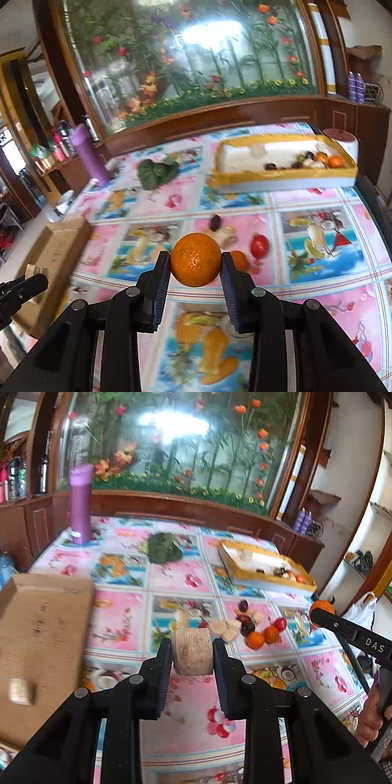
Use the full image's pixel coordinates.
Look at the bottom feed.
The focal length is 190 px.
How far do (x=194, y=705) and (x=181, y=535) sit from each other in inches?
19.70

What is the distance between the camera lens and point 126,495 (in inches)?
43.84

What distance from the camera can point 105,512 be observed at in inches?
45.52

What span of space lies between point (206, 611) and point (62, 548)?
423 mm

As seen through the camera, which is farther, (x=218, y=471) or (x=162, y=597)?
(x=218, y=471)

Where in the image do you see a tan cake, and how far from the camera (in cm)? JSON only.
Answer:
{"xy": [192, 655], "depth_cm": 10.3}

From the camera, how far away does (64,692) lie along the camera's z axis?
163 millimetres

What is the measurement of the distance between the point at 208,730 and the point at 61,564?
0.45 m

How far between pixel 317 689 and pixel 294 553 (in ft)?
4.77

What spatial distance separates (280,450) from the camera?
3.620ft

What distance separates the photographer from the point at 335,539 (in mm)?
1330

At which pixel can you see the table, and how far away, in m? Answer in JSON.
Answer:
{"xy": [121, 621], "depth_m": 0.287}

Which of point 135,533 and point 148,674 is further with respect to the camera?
point 135,533

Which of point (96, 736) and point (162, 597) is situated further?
point (162, 597)

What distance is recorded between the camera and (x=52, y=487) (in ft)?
3.09

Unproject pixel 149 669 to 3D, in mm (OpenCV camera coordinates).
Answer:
(-23, 40, 83)

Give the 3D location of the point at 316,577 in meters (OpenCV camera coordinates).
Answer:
(1.188, -0.113, 1.546)

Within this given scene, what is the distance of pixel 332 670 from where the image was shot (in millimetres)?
294

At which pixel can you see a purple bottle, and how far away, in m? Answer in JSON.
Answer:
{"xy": [81, 504], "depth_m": 0.378}

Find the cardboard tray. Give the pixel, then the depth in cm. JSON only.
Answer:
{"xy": [39, 633], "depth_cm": 21.0}

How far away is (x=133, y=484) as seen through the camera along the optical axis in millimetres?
1136
